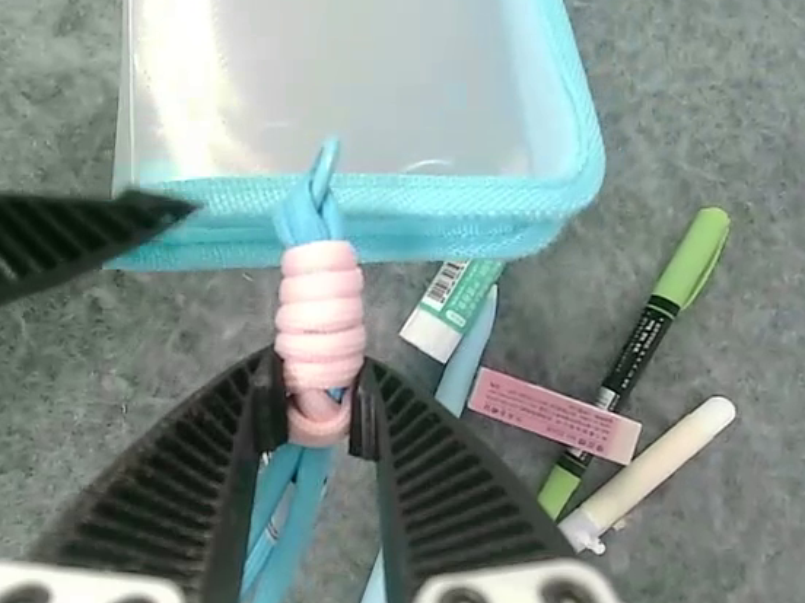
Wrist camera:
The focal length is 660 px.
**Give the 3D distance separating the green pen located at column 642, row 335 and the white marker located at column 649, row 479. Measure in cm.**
Somewhere around 5.4 centimetres.

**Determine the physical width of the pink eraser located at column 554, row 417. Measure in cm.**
1.6 centimetres or so.

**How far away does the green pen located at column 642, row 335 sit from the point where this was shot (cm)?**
Approximately 25.0 centimetres.

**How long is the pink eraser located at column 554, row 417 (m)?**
Probably 0.059 metres.

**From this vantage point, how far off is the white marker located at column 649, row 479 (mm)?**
About 249 millimetres.

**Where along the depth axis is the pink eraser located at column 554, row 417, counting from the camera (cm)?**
The depth is 23.4 centimetres.

